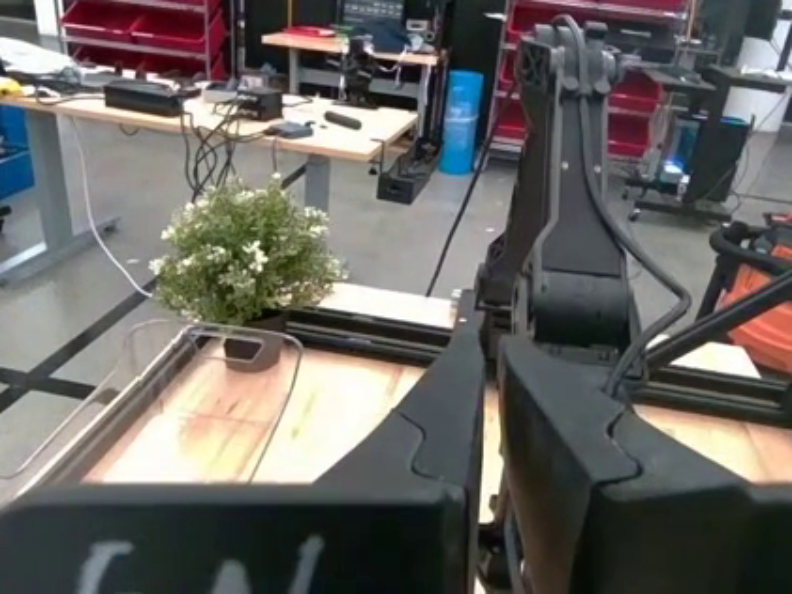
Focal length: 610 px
Q1. Any idea how wide the potted plant is?
Options: 8.6 centimetres | 4.5 centimetres | 16.4 centimetres
A1. 16.4 centimetres

Q2. Find the depth of the potted plant.
Options: 29.2 centimetres | 6.6 centimetres | 13.8 centimetres | 61.5 centimetres
A2. 61.5 centimetres

